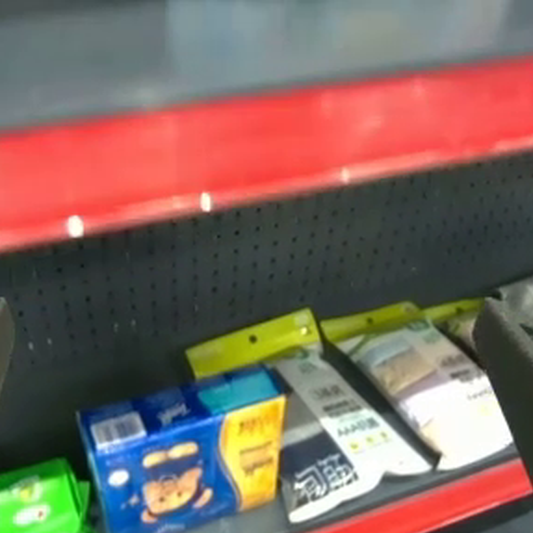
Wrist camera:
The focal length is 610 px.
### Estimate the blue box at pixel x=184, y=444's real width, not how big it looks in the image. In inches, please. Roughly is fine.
It's about 6 inches across.

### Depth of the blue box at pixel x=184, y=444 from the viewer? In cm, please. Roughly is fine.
Close to 48 centimetres.

